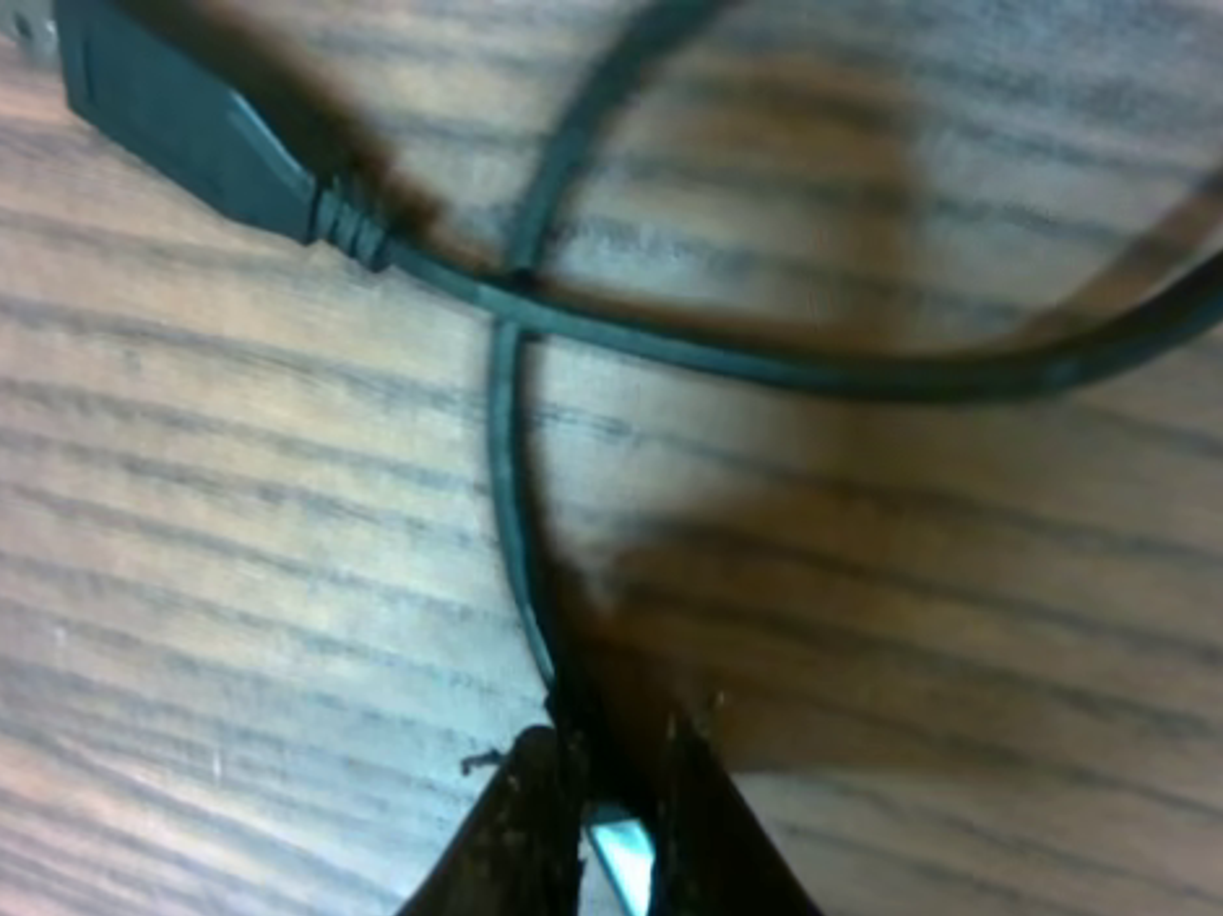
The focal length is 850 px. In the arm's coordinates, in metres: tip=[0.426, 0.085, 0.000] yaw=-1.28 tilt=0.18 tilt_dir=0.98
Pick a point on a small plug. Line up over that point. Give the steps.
Small plug: at (35, 40)
Where the gripper would land: (637, 740)
Offset right in the picture ≈ -0.065 m
Offset up in the picture ≈ 0.078 m
Picture right, in the arm's axes = (cos(yaw), sin(yaw)) = (cos(-1.28), sin(-1.28)) = (0.287, -0.958)
Picture up, in the arm's axes = (-sin(yaw), cos(yaw)) = (0.958, 0.287)
Move = offset right × picture right + offset up × picture up = -0.065 × (0.287, -0.958) + 0.078 × (0.958, 0.287) = (0.056, 0.085) m
Target = tip + move = (0.426, 0.085) + (0.056, 0.085) = (0.482, 0.170) m
Length of the move = √(0.056² + 0.085²) = 0.102 m
Lined up before moving (within 0.02 m)? 0.102 ≥ 0.02, so no
